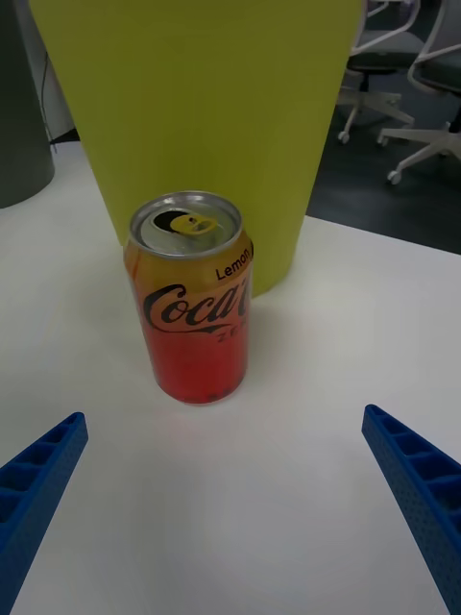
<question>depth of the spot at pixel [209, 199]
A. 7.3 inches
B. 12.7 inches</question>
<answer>A</answer>
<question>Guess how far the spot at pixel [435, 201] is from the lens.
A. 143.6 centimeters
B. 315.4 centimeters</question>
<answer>A</answer>
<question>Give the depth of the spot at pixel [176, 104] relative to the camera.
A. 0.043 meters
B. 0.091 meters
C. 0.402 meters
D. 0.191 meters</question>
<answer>D</answer>
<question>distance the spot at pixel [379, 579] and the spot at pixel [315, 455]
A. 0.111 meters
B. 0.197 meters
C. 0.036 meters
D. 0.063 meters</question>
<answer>D</answer>
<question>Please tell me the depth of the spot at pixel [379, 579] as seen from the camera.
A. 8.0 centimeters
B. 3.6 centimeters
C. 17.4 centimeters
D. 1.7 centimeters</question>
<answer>C</answer>
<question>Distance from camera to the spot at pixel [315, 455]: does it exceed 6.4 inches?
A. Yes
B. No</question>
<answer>A</answer>
